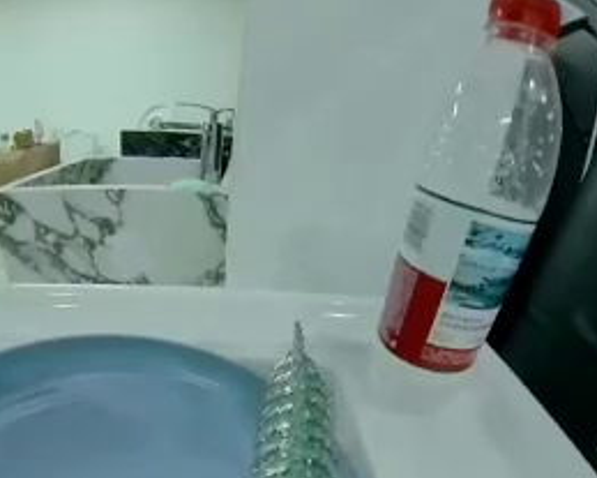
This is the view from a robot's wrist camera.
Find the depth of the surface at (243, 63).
27.1 centimetres
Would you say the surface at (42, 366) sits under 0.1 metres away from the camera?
no
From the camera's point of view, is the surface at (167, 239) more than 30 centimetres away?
yes
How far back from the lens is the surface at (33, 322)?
21.7 centimetres
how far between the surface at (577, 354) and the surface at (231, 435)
41.4 centimetres
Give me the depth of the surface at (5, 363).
15.0 centimetres
